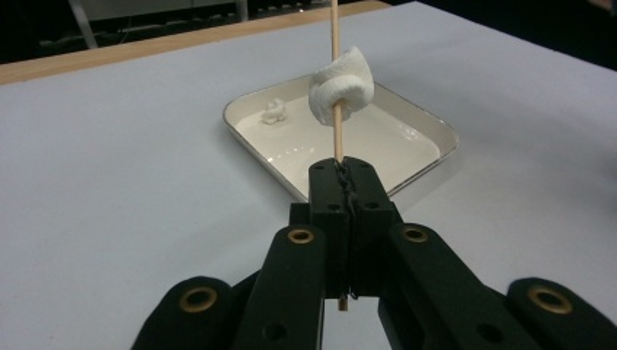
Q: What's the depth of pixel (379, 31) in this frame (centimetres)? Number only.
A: 46.3
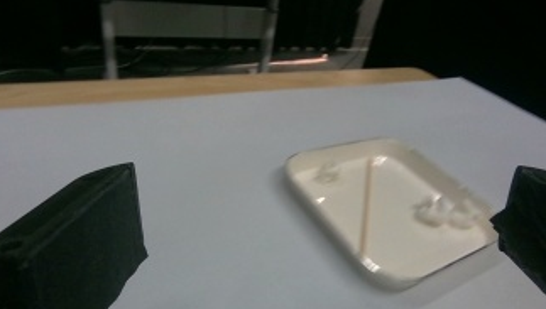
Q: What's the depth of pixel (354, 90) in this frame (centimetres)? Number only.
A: 53.2
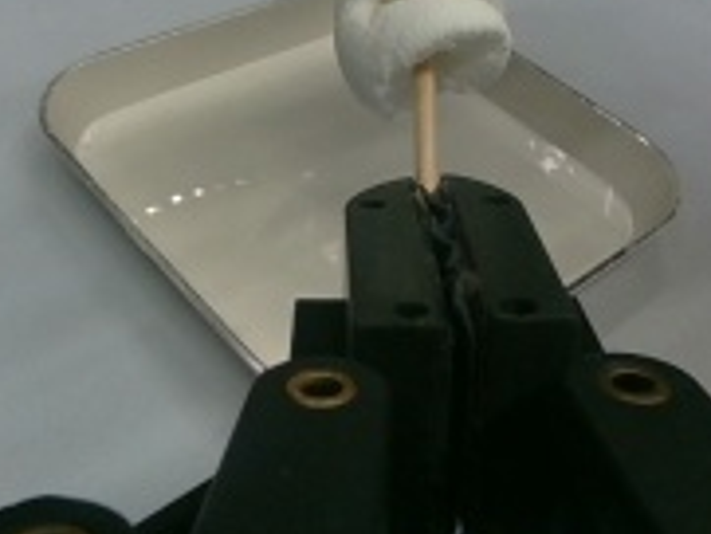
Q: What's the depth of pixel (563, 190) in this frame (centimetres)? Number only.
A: 27.0
